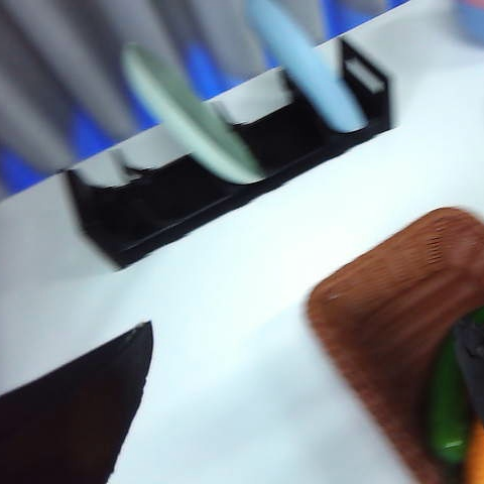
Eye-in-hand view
How far does the hand have to reach forward to get level with the basket at (x=409, y=293)? [cm] Tell me briefly. The approach-axis offset between the TCP and the basket at (x=409, y=293) is 31.1cm.
Give the horizontal offset in the image from the fingertips to the basket at (x=409, y=293). [cm] Tell me briefly. Taken left-right from the claw, the basket at (x=409, y=293) is located 10.8cm to the right.
